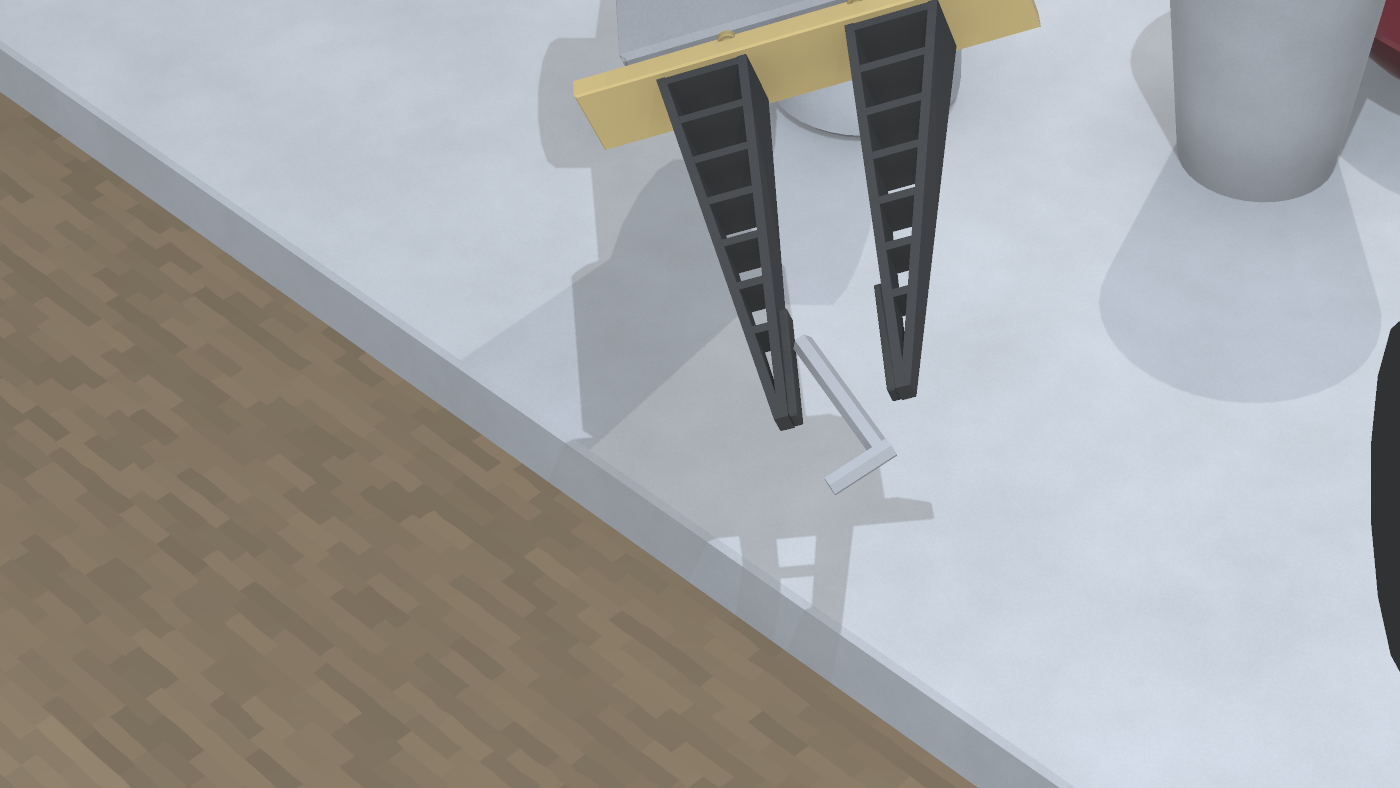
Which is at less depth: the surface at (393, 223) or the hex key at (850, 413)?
hex key at (850, 413)

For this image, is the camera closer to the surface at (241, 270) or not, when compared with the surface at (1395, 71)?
no

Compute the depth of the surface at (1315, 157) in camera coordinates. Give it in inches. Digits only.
40.4

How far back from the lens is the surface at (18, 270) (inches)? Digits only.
82.8

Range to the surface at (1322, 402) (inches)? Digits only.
37.8

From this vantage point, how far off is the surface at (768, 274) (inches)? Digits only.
26.4

